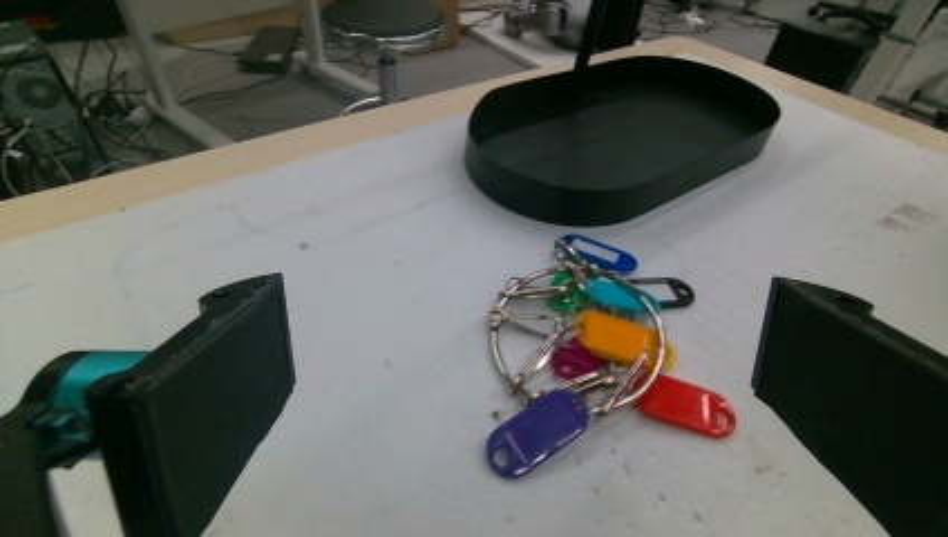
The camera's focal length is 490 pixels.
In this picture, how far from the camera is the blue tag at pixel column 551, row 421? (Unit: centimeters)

Estimated at 20.6cm.

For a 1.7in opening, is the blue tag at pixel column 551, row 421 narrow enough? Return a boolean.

true

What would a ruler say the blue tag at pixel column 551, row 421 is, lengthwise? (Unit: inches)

Looks like 1.9in.

